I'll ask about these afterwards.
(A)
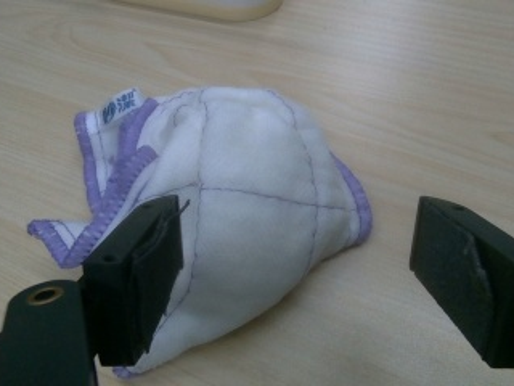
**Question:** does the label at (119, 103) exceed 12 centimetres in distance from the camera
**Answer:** Yes

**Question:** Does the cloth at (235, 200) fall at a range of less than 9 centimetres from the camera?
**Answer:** No

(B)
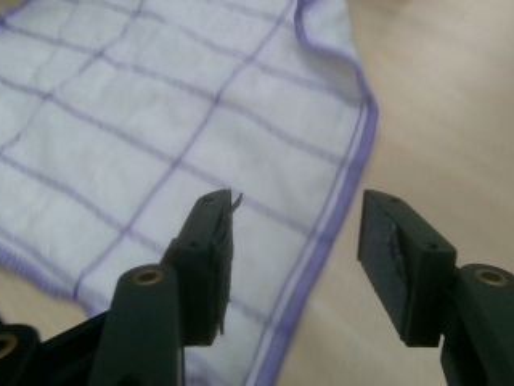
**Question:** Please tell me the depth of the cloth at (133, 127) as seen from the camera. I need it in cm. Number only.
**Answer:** 20.1

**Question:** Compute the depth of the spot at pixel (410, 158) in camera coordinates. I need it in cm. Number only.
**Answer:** 18.7

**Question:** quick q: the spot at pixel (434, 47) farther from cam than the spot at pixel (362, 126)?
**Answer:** Yes

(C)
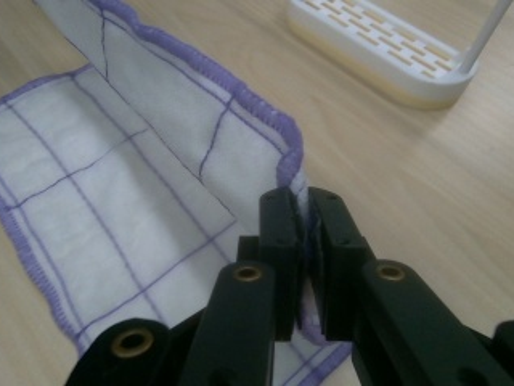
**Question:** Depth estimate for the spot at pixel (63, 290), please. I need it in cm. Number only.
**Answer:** 18.4

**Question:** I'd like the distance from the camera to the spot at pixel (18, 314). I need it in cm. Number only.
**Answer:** 17.8

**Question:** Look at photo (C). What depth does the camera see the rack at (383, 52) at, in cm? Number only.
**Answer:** 24.9

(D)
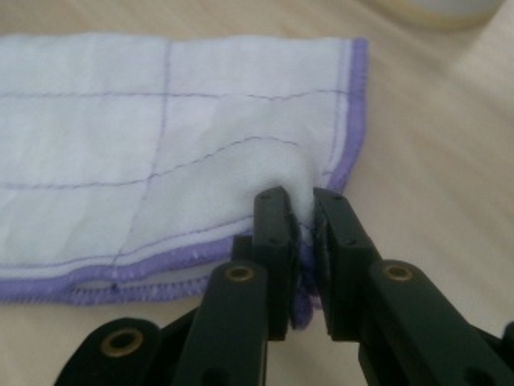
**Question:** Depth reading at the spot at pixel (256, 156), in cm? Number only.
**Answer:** 11.9

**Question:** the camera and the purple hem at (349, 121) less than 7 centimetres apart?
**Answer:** No

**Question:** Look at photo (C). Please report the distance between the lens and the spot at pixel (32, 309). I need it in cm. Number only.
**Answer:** 18.0

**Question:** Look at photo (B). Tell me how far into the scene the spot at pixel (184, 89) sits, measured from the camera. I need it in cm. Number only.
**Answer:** 21.5

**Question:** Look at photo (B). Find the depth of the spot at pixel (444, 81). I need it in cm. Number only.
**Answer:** 21.4

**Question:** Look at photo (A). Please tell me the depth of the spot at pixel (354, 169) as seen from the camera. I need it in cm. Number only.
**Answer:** 17.9

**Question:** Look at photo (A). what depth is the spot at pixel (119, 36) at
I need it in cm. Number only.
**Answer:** 26.3

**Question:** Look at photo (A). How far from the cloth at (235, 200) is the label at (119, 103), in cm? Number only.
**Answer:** 9.9

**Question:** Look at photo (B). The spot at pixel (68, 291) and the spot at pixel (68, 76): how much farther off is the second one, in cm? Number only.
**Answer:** 6.6

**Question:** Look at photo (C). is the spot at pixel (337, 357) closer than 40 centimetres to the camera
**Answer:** Yes

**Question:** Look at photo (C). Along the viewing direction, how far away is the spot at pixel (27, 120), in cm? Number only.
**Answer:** 24.6

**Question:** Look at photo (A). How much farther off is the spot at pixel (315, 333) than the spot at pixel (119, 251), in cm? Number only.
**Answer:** 7.1

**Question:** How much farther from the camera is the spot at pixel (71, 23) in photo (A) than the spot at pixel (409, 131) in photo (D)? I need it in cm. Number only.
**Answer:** 12.2

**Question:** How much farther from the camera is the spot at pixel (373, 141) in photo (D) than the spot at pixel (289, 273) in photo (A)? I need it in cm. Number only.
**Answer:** 2.5

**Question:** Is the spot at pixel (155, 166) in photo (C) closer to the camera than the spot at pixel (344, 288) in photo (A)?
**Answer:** No

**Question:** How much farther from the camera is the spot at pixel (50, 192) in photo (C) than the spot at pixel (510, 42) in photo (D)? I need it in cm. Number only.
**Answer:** 4.6

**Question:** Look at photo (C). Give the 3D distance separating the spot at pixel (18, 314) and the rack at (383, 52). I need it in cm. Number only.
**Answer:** 27.7

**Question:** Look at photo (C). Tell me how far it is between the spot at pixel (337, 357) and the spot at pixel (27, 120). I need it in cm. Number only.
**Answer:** 25.1

